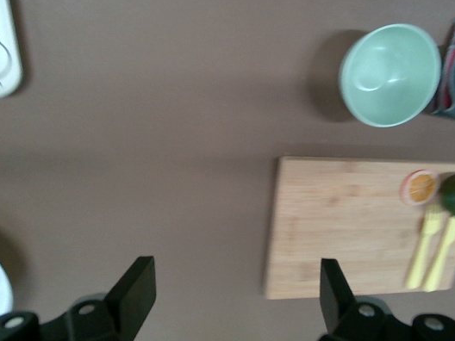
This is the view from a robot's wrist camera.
find the forward offset of the cutting board seen at (339, 208) from the fingertips along the gripper's pointing direction
(Unit: cm)
=> 31.6 centimeters.
What's the forward offset of the orange slice seen at (420, 186) from the fingertips along the tool axis? (Unit: cm)
=> 32.2 centimeters.
Would a move to the left bring the gripper in line with the orange slice seen at (420, 186)?
=> Nope.
